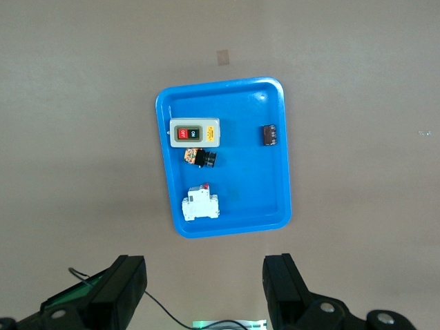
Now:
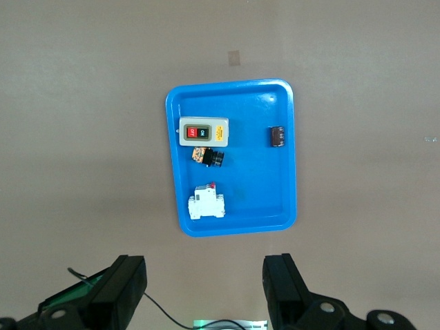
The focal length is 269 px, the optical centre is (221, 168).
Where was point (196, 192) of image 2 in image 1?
[189, 193]
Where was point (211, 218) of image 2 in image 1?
[205, 219]
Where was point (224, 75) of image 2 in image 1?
[214, 75]
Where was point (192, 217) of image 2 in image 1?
[186, 219]
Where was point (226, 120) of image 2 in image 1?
[216, 120]
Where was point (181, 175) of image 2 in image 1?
[174, 176]
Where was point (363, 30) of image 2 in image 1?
[352, 24]
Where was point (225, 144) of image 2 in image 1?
[216, 144]
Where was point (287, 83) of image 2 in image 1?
[277, 81]
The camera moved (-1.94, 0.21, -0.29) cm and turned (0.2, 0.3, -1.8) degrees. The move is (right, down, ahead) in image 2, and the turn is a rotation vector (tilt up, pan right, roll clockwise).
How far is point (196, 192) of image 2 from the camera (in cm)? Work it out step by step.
In image 1: (189, 193)
Lens distortion: small
With the camera's turn undone = (189, 193) rotated by (-0.2, -0.3, 1.8) degrees = (187, 193)
Parallax in x = 187 - 196 = -9 px, too small to triangulate
Depth by eye ≈ 58.1 cm
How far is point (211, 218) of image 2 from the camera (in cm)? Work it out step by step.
In image 1: (205, 219)
Lens distortion: small
With the camera's turn undone = (205, 219) rotated by (-0.2, -0.3, 1.8) degrees = (202, 219)
Parallax in x = 202 - 211 = -9 px, too small to triangulate
Depth by eye ≈ 62.3 cm
